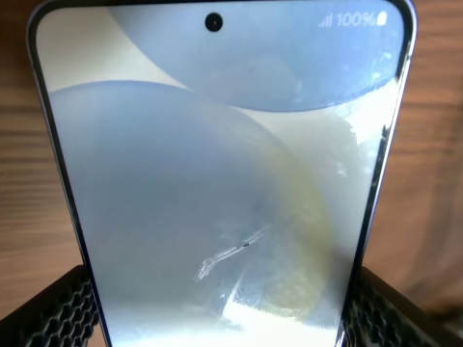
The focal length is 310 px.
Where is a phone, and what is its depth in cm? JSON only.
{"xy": [220, 100], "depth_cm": 6.5}
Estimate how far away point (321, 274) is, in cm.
8.3
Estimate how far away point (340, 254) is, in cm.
8.0
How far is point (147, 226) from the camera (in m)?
0.078
